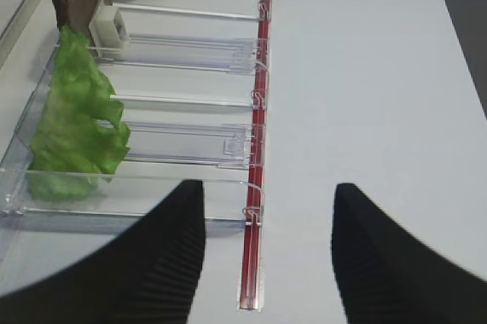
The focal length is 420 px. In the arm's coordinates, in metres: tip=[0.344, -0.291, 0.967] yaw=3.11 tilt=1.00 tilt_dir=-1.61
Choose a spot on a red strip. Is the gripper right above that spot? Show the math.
Red strip: at (252, 240)
Going straight down, the gripper lands at: (267, 316)
Error right in the image: about -0.012 m
Error up in the image: about 0.048 m
Image right, in the arm's axes = (cos(yaw), sin(yaw)) = (cos(3.11), sin(3.11)) = (-1.000, 0.032)
Image up, in the arm's axes = (-sin(yaw), cos(yaw)) = (-0.032, -1.000)
Move = error right * image right + error up * image up = -0.012 * (-1.000, 0.032) + 0.048 * (-0.032, -1.000) = (0.010, -0.048) m
Target = tip + move = (0.344, -0.291) + (0.010, -0.048) = (0.354, -0.339) m
Distance to move = sqrt(0.010^2 + (-0.048)^2) = 0.049 m
Lined up (within 0.02 m)? 0.049 >= 0.02, so no
